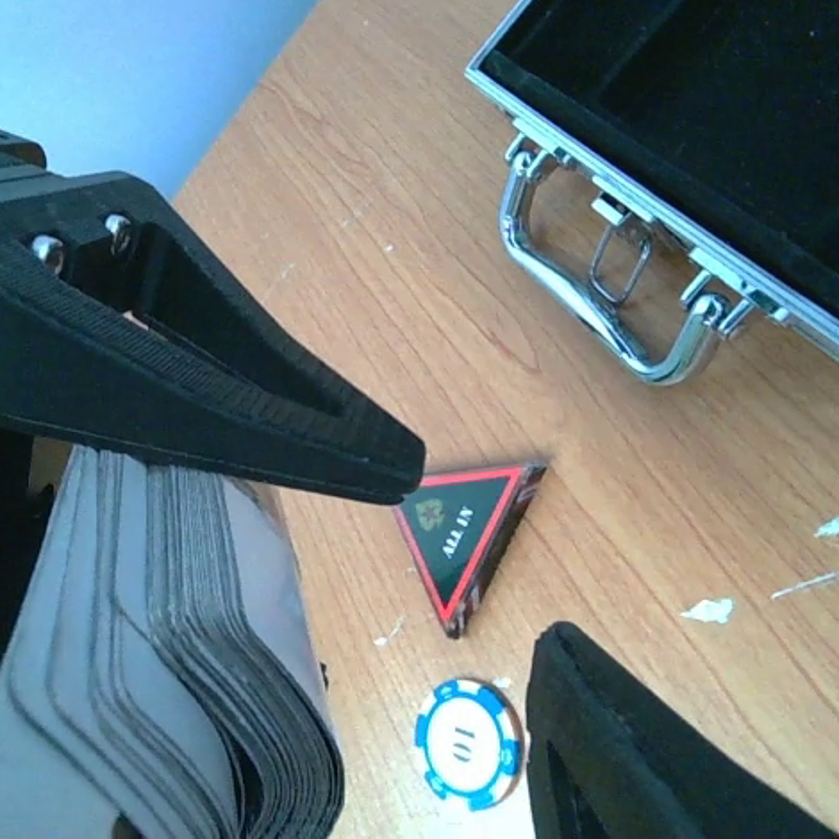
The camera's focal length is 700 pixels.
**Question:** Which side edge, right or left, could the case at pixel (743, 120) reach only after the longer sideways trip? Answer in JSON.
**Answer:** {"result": "left"}

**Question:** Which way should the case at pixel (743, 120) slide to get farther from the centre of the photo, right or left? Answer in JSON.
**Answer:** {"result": "right"}

